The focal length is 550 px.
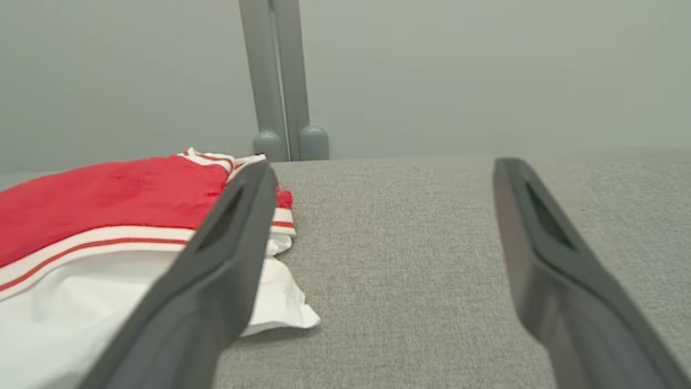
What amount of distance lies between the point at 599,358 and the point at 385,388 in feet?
0.631

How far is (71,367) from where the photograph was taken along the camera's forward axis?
0.737ft

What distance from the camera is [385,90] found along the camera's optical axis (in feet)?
2.245

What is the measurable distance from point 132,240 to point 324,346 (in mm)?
105

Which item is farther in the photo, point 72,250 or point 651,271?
point 651,271

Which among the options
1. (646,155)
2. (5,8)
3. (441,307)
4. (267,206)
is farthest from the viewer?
(5,8)

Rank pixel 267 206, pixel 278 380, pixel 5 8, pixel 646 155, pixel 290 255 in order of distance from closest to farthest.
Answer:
pixel 267 206 < pixel 278 380 < pixel 290 255 < pixel 646 155 < pixel 5 8

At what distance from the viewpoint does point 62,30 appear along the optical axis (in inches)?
25.40

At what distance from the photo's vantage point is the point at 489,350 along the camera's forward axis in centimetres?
26.8

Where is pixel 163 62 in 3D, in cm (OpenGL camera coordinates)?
(-22.1, 16.0, -66.5)

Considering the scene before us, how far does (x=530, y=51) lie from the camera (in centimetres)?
65.7

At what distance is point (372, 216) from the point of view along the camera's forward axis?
36.5 cm

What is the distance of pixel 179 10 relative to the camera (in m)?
0.634

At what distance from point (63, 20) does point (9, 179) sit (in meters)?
0.286

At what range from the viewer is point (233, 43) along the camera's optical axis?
653 mm

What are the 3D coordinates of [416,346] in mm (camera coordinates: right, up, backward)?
(34, -72, -270)

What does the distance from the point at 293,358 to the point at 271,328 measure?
21mm

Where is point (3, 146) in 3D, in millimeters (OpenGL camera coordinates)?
(-440, 62, -718)

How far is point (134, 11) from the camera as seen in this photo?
25.00 inches

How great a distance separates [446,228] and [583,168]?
14.2cm

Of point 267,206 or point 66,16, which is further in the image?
point 66,16

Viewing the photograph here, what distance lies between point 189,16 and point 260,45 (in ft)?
0.290
